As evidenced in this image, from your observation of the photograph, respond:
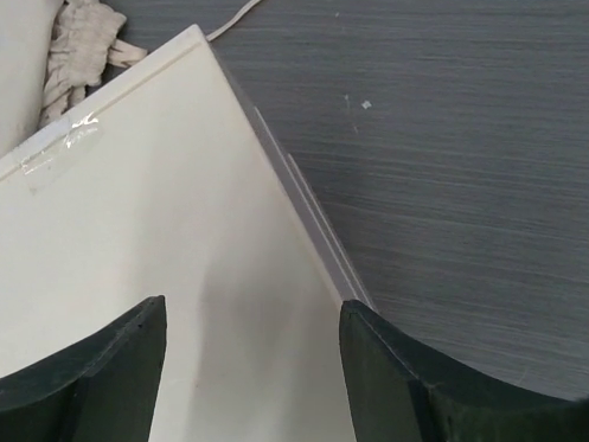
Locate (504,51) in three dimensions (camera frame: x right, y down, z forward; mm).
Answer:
(173, -140, 408)

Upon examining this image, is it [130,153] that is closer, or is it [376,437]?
[376,437]

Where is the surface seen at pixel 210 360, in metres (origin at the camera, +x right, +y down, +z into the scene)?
(-0.031, 0.051, 0.166)

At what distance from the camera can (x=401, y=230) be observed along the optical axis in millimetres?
396

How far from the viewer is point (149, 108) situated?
0.195 m

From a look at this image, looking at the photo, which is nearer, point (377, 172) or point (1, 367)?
point (1, 367)

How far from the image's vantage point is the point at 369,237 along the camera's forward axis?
0.401 meters

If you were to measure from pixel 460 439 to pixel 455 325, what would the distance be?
333mm

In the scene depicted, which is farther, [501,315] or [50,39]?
[50,39]

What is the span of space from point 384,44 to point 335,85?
2.18 inches

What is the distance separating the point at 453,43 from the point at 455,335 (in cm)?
24.8

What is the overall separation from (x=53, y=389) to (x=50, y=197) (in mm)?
149

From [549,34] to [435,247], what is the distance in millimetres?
196

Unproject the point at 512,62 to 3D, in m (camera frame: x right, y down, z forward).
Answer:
(0.179, -0.130, 0.404)

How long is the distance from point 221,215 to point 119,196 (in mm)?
47

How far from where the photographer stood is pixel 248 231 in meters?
0.173

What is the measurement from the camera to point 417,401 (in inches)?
2.99

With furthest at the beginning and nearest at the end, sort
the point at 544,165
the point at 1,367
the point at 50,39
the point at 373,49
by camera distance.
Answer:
the point at 50,39 > the point at 373,49 > the point at 544,165 > the point at 1,367

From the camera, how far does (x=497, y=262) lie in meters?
0.375

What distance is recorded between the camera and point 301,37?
0.454 m

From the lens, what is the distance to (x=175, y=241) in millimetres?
179

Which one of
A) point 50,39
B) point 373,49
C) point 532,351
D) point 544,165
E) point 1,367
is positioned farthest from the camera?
point 50,39

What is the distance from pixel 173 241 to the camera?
0.179m
